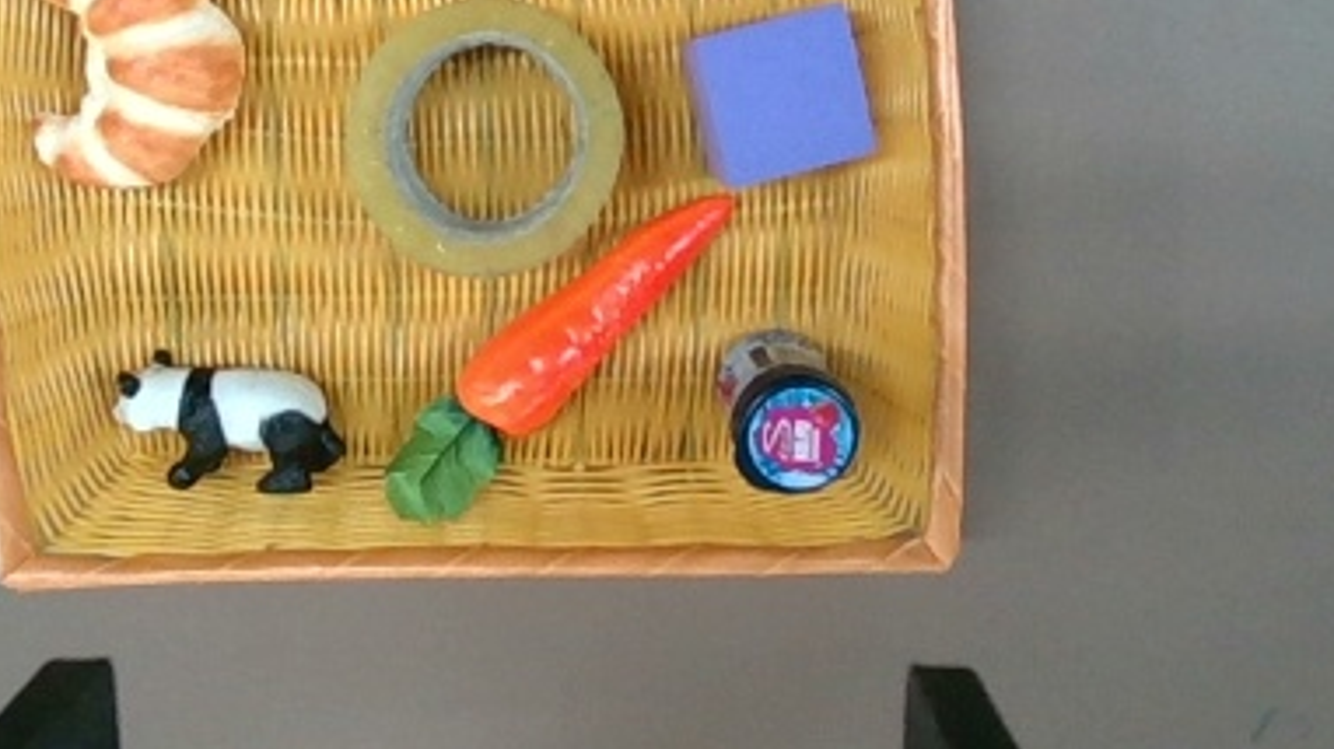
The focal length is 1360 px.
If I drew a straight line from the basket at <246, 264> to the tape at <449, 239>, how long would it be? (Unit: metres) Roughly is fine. ~0.11 m
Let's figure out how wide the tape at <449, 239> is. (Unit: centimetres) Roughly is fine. ~11 cm
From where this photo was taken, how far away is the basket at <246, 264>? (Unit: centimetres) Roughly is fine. ~59 cm
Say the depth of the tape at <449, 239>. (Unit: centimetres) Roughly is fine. ~55 cm
